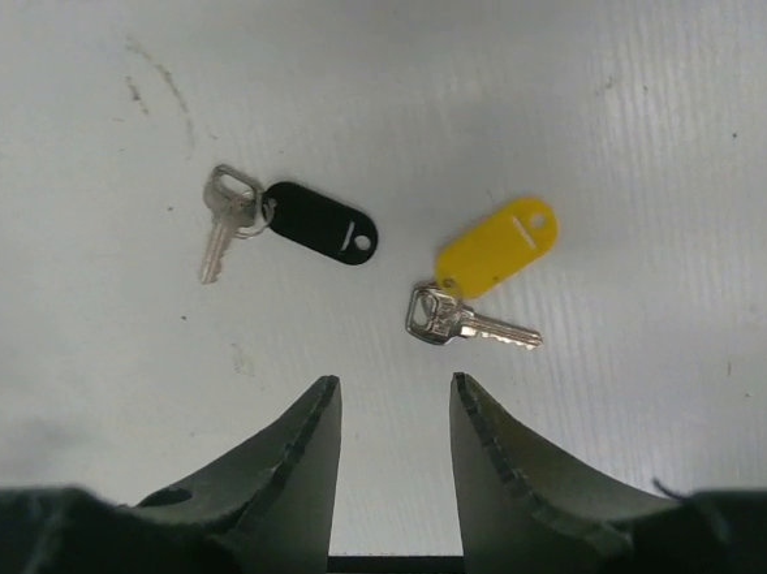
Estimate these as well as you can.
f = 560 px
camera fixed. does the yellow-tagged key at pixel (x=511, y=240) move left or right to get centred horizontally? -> left
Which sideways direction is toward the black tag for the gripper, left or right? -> left
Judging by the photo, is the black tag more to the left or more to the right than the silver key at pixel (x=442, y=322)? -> left
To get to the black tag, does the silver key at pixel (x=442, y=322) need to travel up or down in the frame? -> up
